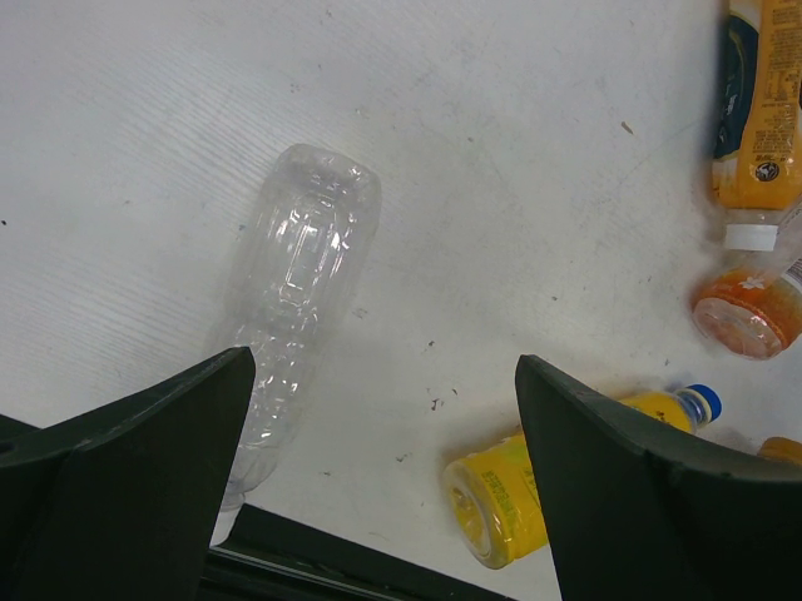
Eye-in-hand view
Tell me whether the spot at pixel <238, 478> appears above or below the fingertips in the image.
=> Below.
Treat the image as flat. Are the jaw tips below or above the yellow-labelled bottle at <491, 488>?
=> Above.
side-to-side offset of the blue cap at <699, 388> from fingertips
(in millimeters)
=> Right 235 millimeters.
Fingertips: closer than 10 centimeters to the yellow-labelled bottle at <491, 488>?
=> No.
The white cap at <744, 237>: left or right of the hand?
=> Right.
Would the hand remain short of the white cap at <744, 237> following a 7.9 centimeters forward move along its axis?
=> Yes.
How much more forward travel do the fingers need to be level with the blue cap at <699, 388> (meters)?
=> 0.11 meters.
